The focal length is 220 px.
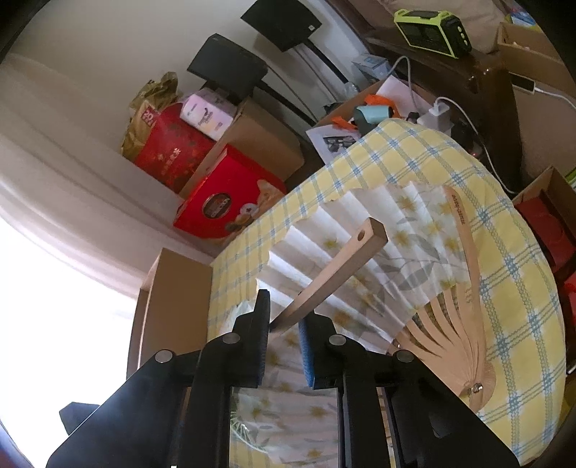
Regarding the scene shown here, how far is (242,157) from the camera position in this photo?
598 millimetres

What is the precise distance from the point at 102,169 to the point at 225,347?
748 mm

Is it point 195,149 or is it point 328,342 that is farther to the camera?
point 195,149

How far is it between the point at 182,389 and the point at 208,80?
0.75 meters

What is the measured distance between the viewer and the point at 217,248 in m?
0.78

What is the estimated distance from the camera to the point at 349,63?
71.2 cm

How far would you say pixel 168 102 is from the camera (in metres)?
0.55

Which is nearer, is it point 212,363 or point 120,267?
point 212,363

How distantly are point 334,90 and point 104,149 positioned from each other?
0.95 meters

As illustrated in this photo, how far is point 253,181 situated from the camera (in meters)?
0.62

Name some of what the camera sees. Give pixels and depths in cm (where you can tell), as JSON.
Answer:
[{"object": "white pleated fan", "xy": [378, 252]}, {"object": "flat wooden stick", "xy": [335, 270], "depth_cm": 7.8}]

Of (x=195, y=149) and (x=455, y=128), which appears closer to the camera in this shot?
(x=455, y=128)

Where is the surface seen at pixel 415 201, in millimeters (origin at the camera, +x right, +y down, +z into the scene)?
(100, -28, 143)

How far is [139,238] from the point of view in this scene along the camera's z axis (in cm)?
52.6

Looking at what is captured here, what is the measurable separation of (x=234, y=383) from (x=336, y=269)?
55 millimetres

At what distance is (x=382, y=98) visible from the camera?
480 mm

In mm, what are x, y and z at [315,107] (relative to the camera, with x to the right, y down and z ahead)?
(150, -595, 871)

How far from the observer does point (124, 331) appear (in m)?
0.46
